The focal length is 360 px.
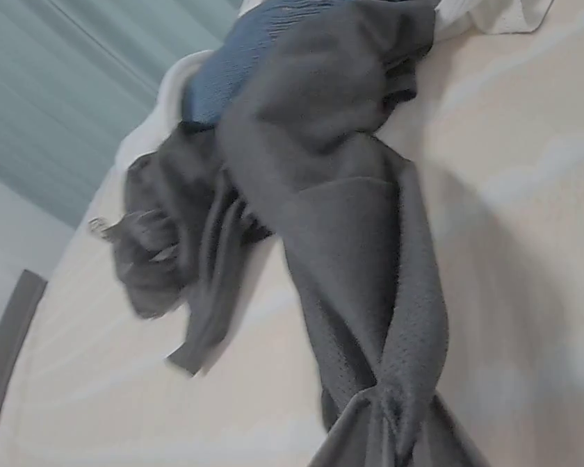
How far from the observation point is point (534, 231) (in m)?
0.111

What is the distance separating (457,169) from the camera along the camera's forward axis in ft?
0.505

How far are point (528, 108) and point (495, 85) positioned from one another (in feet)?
0.102

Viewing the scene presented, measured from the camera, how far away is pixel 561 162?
11.2cm

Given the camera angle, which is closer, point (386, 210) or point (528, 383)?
point (528, 383)

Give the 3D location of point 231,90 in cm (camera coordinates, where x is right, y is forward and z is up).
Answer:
(-5.0, 27.2, 10.9)

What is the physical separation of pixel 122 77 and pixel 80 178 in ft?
3.040

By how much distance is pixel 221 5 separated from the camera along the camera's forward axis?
4.426 ft

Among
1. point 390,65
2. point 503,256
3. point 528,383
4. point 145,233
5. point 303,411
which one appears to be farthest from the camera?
point 145,233

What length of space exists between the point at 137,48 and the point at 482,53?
1768 mm

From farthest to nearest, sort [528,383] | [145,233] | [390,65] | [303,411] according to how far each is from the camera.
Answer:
[145,233], [390,65], [303,411], [528,383]

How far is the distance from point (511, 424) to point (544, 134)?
4.57 inches

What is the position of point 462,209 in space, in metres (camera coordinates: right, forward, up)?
(0.072, 0.141, 0.010)

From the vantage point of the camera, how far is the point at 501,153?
138mm

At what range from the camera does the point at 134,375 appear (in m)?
0.321

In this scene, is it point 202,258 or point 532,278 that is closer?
point 532,278

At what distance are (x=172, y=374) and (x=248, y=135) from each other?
0.194m

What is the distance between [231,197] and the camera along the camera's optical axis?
25.1cm

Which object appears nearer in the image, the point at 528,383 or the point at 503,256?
the point at 528,383

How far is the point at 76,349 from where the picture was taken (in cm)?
54.2

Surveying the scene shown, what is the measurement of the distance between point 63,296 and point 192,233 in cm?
83.6

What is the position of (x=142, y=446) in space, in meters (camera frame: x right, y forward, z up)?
(-0.119, 0.254, -0.159)

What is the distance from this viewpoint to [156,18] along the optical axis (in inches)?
55.99
